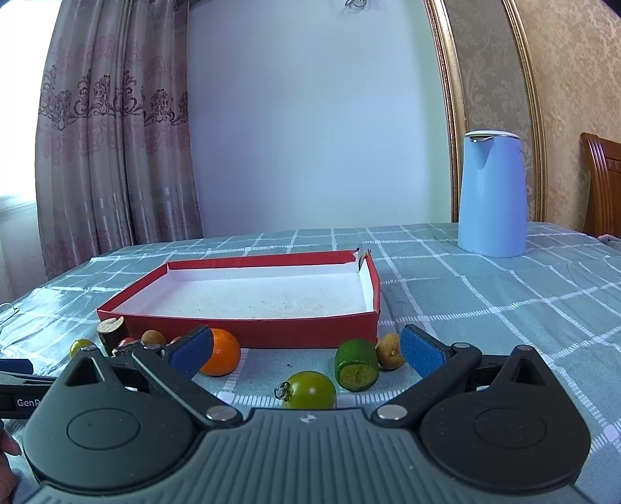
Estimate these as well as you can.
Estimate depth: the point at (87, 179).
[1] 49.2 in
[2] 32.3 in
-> [2] 32.3 in
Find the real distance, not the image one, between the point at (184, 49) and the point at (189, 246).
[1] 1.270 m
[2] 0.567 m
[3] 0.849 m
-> [1] 1.270 m
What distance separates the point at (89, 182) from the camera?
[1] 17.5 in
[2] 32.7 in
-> [2] 32.7 in
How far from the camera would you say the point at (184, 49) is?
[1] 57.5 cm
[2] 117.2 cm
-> [2] 117.2 cm
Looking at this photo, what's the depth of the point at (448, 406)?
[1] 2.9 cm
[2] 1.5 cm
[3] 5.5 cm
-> [3] 5.5 cm
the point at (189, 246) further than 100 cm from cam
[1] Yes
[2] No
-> [2] No
